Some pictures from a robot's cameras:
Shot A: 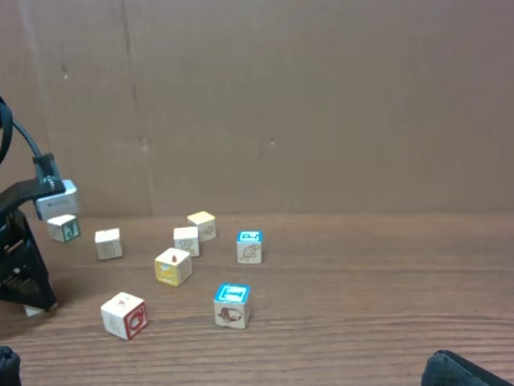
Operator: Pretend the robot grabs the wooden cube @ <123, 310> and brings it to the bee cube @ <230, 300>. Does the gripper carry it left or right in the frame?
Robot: right
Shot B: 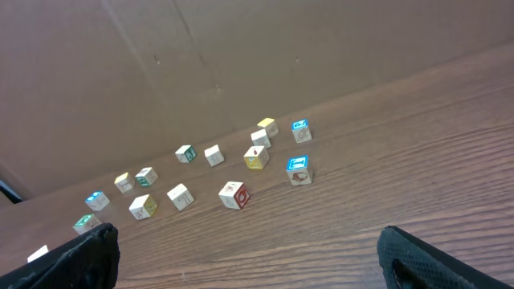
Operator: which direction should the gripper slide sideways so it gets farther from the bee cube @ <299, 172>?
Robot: left
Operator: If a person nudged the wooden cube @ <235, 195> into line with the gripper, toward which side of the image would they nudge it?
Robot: right
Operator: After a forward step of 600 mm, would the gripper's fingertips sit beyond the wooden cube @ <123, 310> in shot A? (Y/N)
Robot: Y
